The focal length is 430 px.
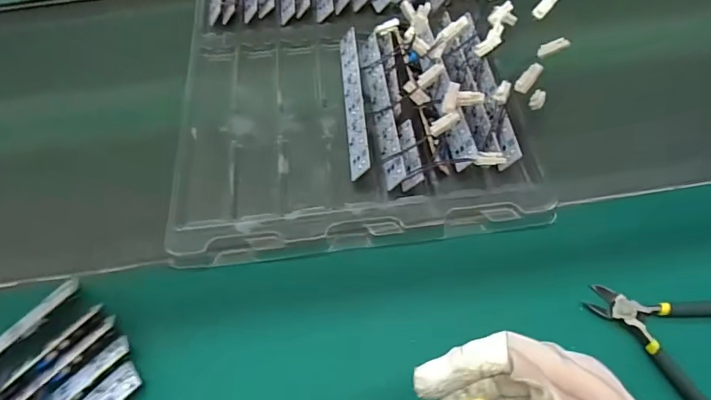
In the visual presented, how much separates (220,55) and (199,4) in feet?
0.28

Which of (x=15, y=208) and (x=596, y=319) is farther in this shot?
(x=15, y=208)

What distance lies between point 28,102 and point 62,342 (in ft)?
1.48

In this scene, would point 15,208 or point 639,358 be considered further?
point 15,208

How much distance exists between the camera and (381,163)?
1.251 ft

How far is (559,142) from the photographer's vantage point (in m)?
0.50

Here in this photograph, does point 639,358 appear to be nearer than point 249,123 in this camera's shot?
Yes

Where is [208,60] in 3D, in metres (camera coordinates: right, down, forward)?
(-0.158, -0.151, 0.464)

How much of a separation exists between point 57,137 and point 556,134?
701mm

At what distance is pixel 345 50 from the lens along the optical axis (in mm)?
460

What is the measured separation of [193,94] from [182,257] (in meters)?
0.18

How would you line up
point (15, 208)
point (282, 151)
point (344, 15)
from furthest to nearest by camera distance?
point (15, 208), point (344, 15), point (282, 151)

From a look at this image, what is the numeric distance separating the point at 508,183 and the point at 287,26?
0.30 metres

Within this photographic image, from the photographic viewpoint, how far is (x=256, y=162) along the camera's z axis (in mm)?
396

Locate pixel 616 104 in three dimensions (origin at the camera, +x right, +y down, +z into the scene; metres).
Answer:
(0.283, -0.104, 0.468)

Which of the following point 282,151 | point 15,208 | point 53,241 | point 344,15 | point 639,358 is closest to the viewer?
point 639,358

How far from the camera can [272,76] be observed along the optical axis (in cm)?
45.4

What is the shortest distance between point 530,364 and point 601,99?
14.92 inches

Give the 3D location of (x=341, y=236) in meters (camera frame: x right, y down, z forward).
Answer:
(-0.011, 0.029, 0.343)

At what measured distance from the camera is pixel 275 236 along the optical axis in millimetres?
344

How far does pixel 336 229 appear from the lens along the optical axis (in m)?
0.34

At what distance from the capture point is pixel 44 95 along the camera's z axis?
625 mm

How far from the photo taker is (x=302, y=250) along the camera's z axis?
345 millimetres
